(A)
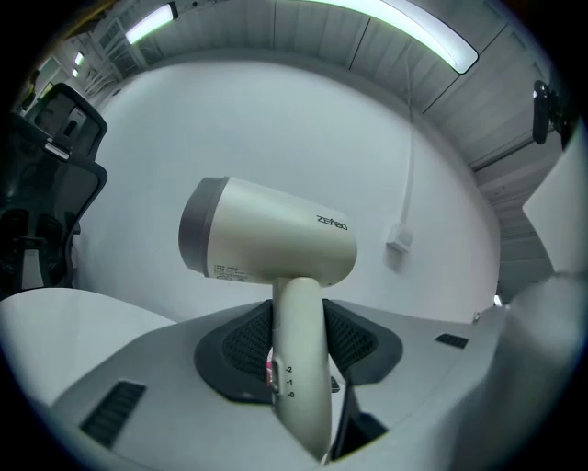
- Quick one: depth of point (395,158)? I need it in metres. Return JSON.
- {"answer_m": 0.517}
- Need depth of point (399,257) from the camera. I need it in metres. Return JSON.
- {"answer_m": 0.447}
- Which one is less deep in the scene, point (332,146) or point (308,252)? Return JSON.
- {"answer": "point (308,252)"}
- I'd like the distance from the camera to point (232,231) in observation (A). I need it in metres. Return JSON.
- {"answer_m": 0.078}
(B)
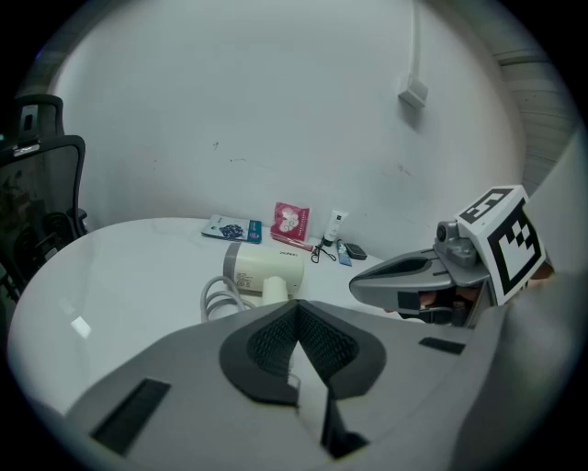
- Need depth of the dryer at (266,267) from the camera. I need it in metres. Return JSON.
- {"answer_m": 0.183}
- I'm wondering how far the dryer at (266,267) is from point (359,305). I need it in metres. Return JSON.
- {"answer_m": 0.201}
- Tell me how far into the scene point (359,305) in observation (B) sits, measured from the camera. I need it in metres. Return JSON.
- {"answer_m": 0.243}
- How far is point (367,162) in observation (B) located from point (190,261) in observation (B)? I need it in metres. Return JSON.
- {"answer_m": 0.506}
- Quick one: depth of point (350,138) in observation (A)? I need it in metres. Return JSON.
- {"answer_m": 0.504}
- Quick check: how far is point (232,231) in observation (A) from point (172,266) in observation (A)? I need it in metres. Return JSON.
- {"answer_m": 0.473}
